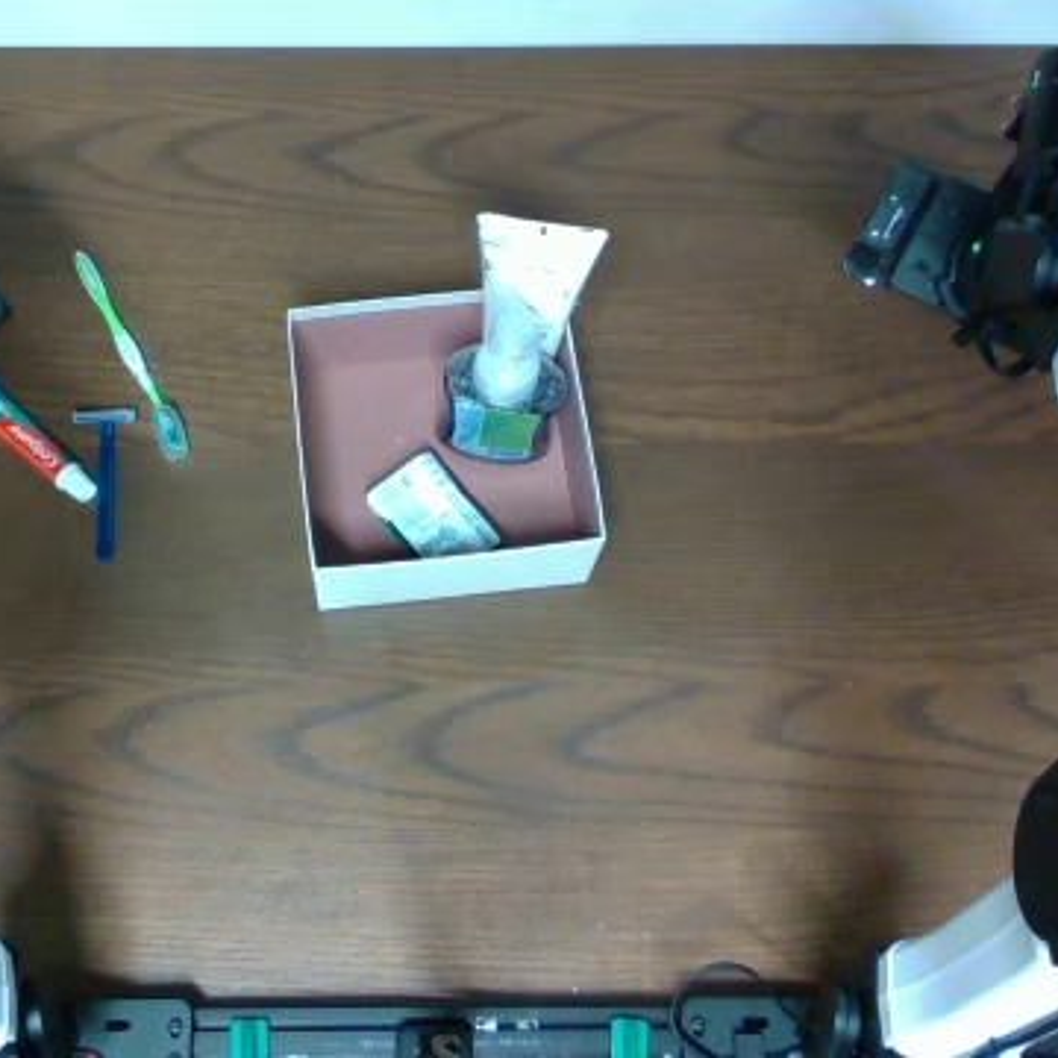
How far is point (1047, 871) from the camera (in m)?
0.494
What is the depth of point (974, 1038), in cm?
61.7
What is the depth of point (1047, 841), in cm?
49.6
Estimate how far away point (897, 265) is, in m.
0.732
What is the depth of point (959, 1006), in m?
0.607
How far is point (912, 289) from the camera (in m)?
0.734
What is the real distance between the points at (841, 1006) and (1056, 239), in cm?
40.0
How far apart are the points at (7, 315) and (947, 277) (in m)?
0.517
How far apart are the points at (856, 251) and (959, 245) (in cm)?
5.8
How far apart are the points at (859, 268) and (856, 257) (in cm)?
0.7
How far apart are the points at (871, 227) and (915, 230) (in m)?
0.027
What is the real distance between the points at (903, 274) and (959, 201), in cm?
4.7
